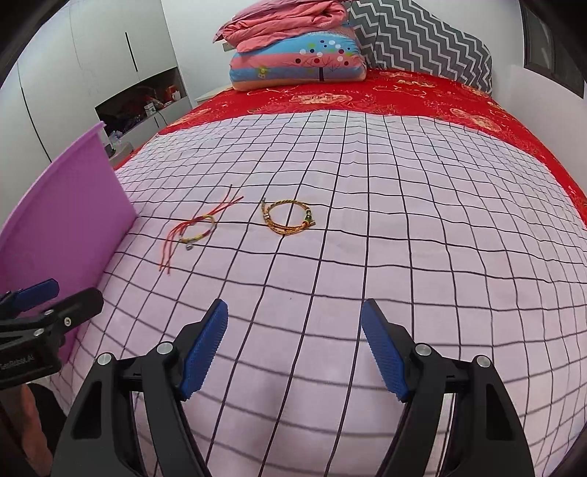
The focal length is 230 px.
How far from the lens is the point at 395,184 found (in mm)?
287

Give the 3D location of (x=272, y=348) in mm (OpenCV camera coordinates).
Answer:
(-19, 81, 175)

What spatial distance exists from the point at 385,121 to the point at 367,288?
0.456 meters

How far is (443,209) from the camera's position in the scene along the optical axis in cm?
24.6

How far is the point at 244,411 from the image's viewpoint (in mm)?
141

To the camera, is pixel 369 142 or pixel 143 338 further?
pixel 369 142

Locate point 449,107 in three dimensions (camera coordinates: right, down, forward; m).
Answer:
(0.573, -0.528, 0.559)

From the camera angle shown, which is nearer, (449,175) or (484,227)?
(484,227)

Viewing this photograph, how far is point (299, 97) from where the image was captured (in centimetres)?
67.4

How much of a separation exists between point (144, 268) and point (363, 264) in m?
0.269

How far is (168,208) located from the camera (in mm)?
323

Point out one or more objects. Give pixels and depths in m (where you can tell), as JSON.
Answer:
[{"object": "clasp", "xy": [288, 217], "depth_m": 0.268}, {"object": "pink grid-checked bedspread", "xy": [403, 257], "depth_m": 0.213}, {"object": "cupboard", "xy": [73, 73]}, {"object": "zigzag pillow", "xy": [421, 44]}]

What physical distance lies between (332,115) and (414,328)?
516 millimetres

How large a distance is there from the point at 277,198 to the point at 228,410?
0.822 ft

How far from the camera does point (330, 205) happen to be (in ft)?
0.899

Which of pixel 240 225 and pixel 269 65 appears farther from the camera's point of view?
pixel 269 65

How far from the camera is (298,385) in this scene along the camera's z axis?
0.498ft

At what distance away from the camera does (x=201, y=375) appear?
7.3 cm
